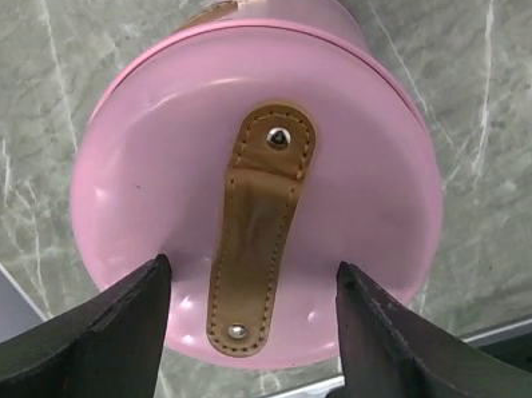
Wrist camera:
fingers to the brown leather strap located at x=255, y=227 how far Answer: 2.1 cm
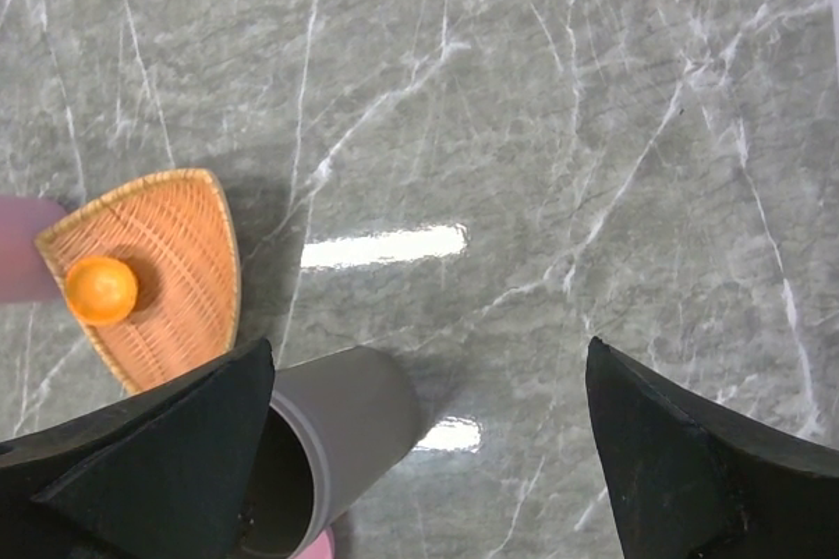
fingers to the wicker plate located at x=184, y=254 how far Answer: 40.8 cm
